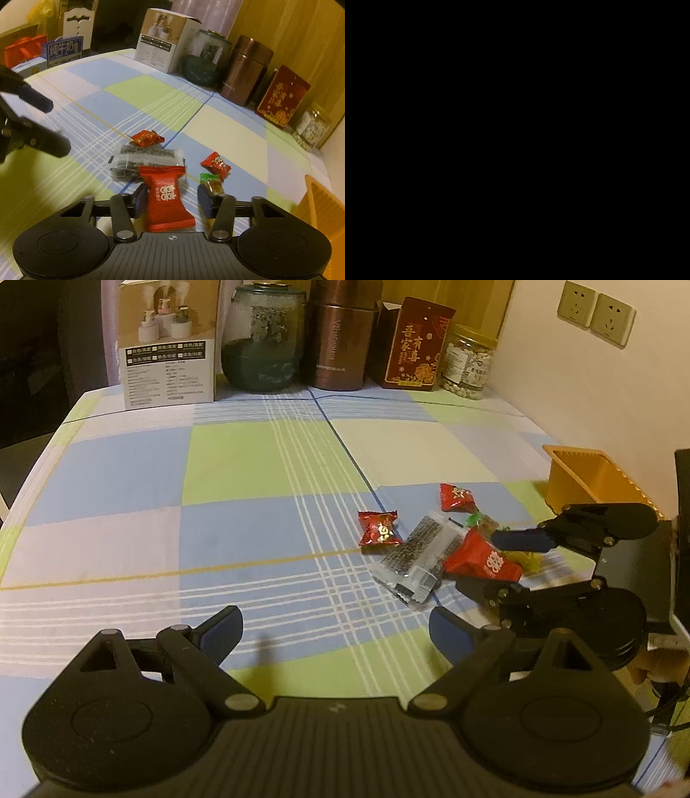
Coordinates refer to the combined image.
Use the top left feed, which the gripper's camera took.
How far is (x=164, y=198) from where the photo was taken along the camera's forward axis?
123 mm

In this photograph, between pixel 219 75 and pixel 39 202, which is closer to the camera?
pixel 39 202

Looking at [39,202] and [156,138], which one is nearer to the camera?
[39,202]

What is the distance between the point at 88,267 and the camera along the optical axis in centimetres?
3.4

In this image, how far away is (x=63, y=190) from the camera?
13.3cm

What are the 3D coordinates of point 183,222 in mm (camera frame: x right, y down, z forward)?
(9, 63, 114)

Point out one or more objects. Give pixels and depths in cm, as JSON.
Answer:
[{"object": "red double-happiness candy packet", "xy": [166, 194], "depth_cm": 12.6}]

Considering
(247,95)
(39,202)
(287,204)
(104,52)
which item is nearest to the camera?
(39,202)

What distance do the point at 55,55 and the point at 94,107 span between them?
2.152ft

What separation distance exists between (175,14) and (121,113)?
32.2 centimetres

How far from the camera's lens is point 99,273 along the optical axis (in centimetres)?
3.3

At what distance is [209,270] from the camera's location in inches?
1.46

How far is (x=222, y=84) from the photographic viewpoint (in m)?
0.434

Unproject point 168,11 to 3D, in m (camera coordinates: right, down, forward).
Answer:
(-0.009, -0.363, 0.355)

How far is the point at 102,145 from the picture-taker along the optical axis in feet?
0.634

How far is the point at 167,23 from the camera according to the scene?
36.3cm

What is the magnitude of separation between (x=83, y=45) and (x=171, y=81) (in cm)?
71.1

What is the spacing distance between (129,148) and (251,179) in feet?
0.594
